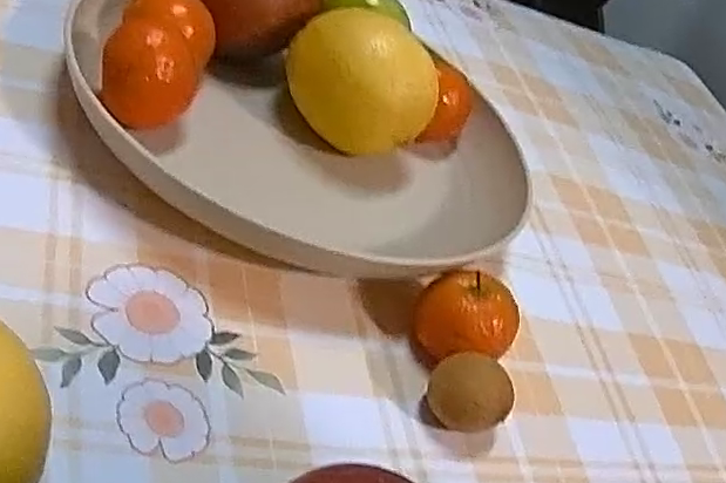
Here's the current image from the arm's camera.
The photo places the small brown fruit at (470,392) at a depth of 0.269m.
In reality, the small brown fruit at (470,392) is 0.028m wide.
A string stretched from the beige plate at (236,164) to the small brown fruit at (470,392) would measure 0.121m.
